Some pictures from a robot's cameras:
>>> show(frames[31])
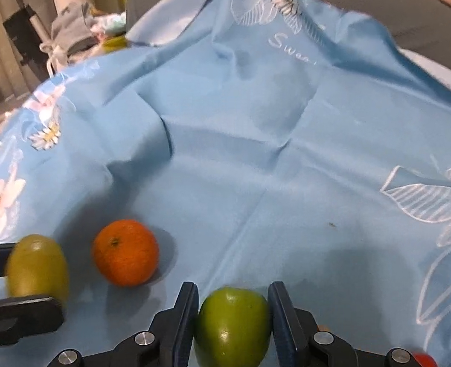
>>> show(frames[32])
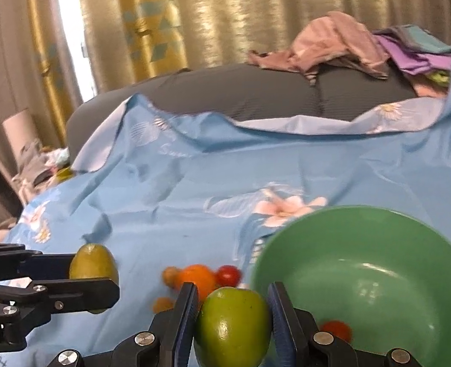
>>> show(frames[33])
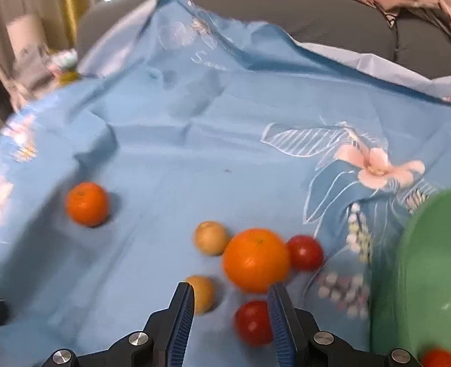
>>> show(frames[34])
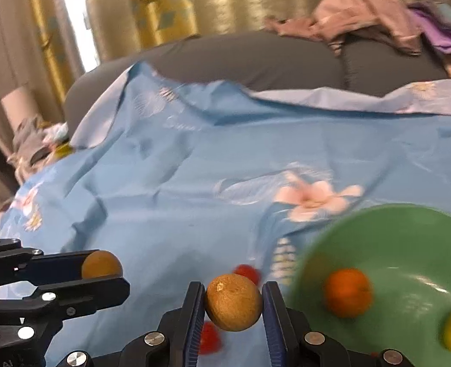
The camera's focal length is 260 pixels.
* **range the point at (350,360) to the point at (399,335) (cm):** 16
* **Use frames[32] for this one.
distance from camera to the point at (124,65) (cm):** 106
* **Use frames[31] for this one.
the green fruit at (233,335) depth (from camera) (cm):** 9
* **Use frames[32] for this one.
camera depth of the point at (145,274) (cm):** 33
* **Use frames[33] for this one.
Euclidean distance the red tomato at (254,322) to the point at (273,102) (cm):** 31
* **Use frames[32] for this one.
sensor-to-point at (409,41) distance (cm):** 46
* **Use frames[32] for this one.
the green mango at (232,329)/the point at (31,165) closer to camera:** green mango at (232,329)
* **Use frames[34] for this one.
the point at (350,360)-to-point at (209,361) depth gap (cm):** 12
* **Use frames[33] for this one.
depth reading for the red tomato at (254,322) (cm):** 14
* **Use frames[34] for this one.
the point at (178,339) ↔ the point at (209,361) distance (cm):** 14
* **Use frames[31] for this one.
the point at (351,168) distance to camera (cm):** 18
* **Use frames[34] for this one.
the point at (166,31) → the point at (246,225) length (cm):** 92
